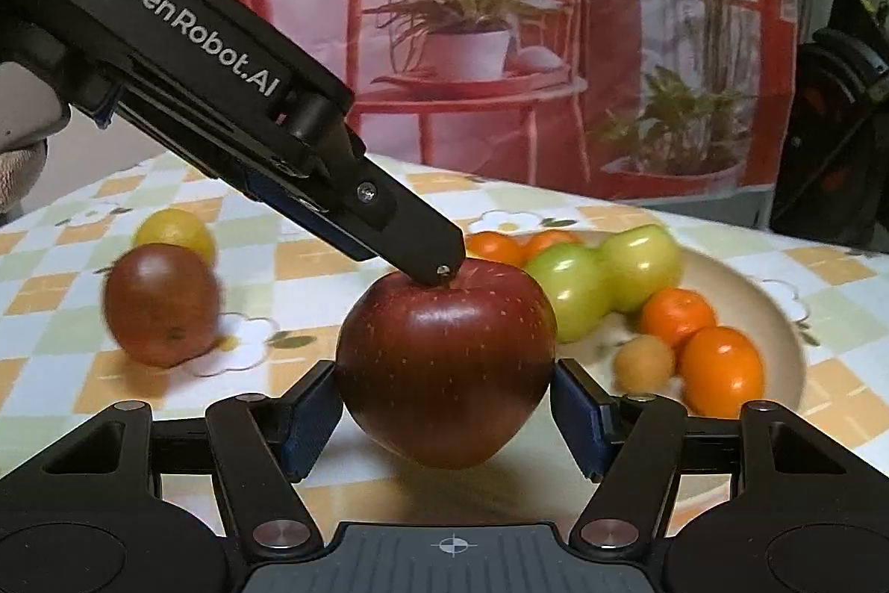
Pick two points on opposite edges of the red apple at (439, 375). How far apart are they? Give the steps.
Actual size ≈ 5.1 cm
Edges: (420, 464), (466, 260)
Size in the image = √((466 - 420)² + (464 - 260)²) = 209 px
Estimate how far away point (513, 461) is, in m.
0.203
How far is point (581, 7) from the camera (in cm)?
90.4
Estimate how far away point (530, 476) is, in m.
0.195
